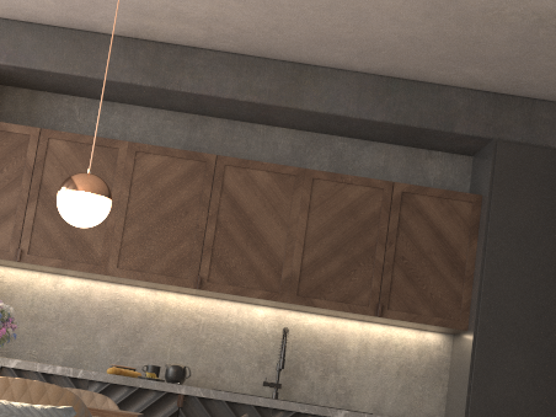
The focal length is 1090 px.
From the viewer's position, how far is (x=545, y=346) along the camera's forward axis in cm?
669

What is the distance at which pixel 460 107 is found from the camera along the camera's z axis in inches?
273

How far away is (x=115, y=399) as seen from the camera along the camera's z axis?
20.8 feet

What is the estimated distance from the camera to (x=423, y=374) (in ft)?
23.3

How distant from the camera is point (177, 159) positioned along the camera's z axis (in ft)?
22.5

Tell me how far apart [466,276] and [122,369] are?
2.22 m

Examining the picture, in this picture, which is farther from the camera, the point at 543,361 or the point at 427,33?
the point at 543,361

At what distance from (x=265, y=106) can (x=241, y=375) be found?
173cm

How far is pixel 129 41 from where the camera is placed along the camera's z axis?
682 centimetres

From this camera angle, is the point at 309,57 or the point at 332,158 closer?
the point at 309,57

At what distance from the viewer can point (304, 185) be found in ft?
22.6

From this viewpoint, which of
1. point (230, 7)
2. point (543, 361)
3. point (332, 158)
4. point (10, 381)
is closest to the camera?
point (10, 381)

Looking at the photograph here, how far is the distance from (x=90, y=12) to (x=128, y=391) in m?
2.27

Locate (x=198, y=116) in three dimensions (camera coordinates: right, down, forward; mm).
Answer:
(-534, -618, 7270)

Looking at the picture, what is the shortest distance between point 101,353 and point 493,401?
96.5 inches

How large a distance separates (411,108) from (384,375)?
172cm

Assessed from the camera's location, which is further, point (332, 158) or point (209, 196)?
point (332, 158)

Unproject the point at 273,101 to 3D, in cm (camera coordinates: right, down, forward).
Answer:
(-3, -67, 683)

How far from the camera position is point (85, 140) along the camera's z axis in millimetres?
6813

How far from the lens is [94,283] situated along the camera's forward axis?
23.0 ft

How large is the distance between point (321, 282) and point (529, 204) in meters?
1.36

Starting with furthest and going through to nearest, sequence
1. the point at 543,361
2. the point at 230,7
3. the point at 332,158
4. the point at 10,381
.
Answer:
the point at 332,158, the point at 543,361, the point at 230,7, the point at 10,381

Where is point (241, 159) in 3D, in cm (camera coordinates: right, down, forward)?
(-23, -31, 688)
